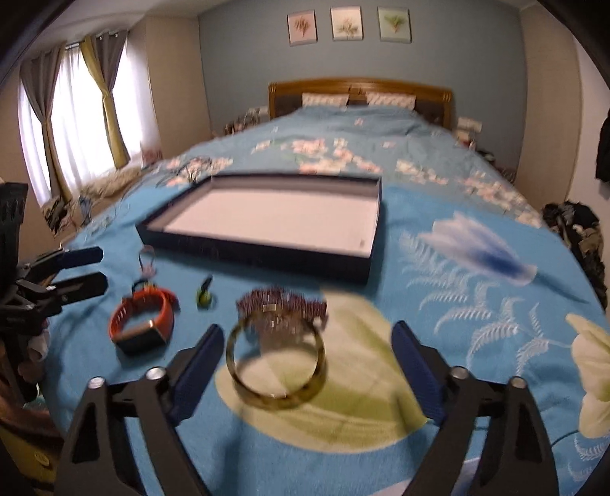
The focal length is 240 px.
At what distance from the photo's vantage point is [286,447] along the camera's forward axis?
10.1cm

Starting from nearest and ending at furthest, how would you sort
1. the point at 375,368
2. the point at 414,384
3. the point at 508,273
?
the point at 414,384 < the point at 375,368 < the point at 508,273

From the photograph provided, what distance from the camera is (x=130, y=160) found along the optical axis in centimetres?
188.8

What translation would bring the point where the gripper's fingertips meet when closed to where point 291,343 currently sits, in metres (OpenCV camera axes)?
(-0.011, 0.018, 0.027)

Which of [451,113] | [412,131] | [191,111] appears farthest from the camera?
[191,111]

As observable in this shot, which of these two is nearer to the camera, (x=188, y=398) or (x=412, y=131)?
(x=188, y=398)

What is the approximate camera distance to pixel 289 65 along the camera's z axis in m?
1.743

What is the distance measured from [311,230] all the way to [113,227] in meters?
0.372

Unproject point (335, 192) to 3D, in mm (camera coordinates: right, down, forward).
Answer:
(42, -106, 331)

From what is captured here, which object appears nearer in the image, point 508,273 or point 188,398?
point 188,398

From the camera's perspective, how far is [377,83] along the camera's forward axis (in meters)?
1.574

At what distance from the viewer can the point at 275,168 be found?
59.1cm

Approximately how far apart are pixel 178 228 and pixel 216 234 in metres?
0.075

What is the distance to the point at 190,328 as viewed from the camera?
16.9 centimetres

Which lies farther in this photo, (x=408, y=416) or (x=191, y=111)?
(x=191, y=111)

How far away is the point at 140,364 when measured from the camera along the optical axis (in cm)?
13.9

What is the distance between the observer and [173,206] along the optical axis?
0.314m

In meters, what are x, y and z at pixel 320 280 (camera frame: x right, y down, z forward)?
(0.012, 0.014, 0.200)

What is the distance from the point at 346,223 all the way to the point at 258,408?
217 millimetres

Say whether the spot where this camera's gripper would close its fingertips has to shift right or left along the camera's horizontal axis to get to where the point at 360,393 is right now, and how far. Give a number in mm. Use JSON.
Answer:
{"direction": "right", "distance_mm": 31}

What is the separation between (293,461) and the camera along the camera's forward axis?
9.4 centimetres

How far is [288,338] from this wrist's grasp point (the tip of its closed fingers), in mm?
36

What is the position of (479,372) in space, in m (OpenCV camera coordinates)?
(0.119, 0.075, 0.116)

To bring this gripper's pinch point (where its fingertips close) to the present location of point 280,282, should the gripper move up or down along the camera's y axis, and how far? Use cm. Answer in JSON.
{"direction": "up", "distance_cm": 2.0}

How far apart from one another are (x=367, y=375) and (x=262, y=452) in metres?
0.080

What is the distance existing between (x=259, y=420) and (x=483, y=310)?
19.3 centimetres

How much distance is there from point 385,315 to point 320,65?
2.479 m
